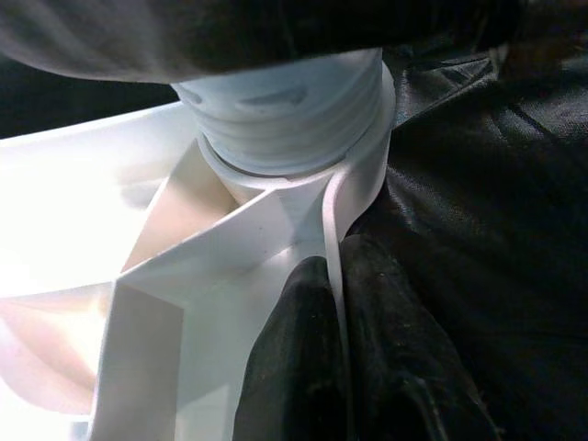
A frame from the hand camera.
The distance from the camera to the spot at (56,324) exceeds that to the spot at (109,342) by 2cm.
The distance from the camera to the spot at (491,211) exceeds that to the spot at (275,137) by 3cm.
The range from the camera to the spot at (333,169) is 9cm.
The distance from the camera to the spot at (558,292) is 10cm.
